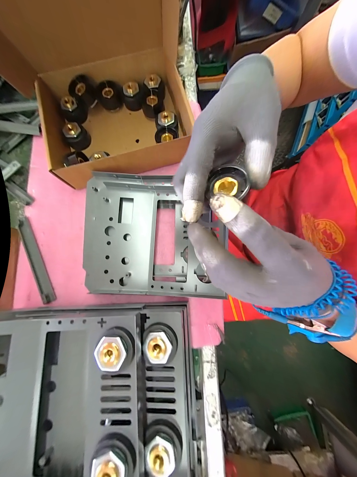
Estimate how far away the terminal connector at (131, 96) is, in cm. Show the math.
Edge pixels: (131, 81), (134, 111)
True size ≈ 5.5 cm
Size in pixels = √((134 - 131)² + (111 - 81)²) = 30 px
Focal length ≈ 160 px
Depth = focal length · true size / size in pixels = 160 · 5.5 / 30 = 29.3 cm
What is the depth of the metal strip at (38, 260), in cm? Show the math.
Edge pixels: (21, 217), (50, 303)
True size ≈ 14.2 cm
Size in pixels = √((50 - 21)² + (303 - 217)²) = 91 px
Depth = focal length · true size / size in pixels = 160 · 14.2 / 91 = 25.0 cm
